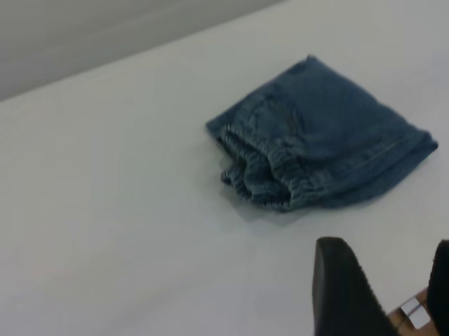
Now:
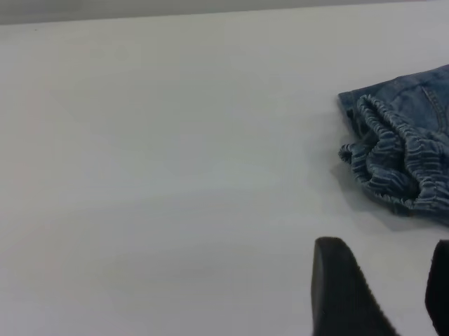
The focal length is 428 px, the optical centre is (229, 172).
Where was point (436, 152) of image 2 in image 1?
[293, 156]
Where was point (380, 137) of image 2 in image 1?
[247, 160]
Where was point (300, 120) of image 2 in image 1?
[181, 157]
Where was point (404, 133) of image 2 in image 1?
[264, 151]
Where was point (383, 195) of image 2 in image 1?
[265, 204]
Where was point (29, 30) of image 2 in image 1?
out of view
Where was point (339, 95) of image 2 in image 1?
[206, 124]
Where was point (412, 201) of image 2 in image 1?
[288, 202]
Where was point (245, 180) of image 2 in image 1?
[151, 229]
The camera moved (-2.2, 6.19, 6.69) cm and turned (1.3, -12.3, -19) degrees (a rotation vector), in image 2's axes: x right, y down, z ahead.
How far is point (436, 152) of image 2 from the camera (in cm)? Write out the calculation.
Match in image 1: (293, 156)
Lens distortion: small
Without the rotation = (293, 156) rotated by (-1.3, 12.3, 19) degrees = (390, 204)
Disparity in y = 204 − 152 = 52 px
Pixels from centre = 204 − 172 = 32 px
Depth = (focal length × move down − pixels from centre × move ahead) / disparity = (428 × 6.19 − 32 × 6.69) / 52 = (2649.32 − 214.08) / 52 = 2435.24 / 52 = 46.8 cm
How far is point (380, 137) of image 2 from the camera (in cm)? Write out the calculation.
Match in image 1: (247, 160)
Lens distortion: small
Without the rotation = (247, 160) rotated by (-1.3, 12.3, 19) degrees = (341, 192)
Disparity in y = 192 − 137 = 55 px
Pixels from centre = 192 − 172 = 20 px
Depth = (focal length × move down − pixels from centre × move ahead) / disparity = (428 × 6.19 − 20 × 6.69) / 55 = (2649.32 − 133.8) / 55 = 2515.52 / 55 = 45.7 cm
